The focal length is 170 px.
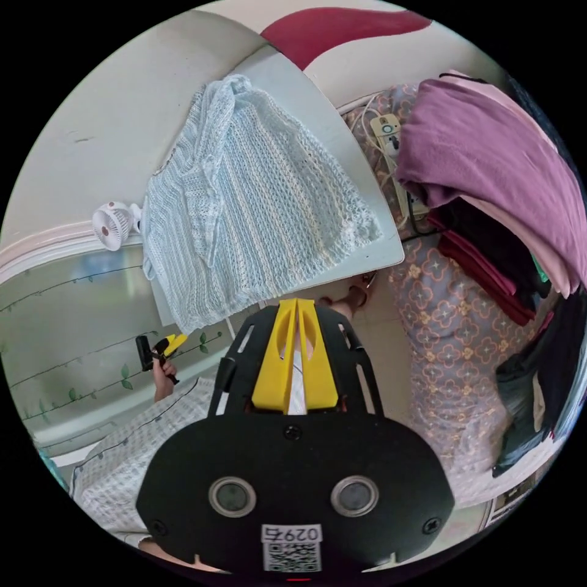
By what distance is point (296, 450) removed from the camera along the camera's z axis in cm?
4.0

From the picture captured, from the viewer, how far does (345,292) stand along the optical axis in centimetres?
107.5

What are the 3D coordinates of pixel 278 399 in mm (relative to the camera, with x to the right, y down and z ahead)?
(-6, 38, 60)

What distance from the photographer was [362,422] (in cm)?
4.6

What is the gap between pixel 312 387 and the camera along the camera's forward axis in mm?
64

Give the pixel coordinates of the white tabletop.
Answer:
[380,247]

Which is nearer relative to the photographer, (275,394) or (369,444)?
(369,444)

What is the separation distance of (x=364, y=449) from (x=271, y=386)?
0.042 meters

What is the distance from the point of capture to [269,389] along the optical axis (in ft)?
0.209

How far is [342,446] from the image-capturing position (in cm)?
4.0

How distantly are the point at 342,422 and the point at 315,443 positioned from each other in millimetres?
11

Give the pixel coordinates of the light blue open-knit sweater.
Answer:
(257,202)

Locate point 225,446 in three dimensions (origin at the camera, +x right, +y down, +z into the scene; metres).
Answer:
(-0.021, 0.045, 0.039)

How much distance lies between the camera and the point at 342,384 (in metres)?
0.064

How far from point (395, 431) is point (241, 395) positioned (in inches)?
2.29

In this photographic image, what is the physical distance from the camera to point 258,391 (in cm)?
6.3
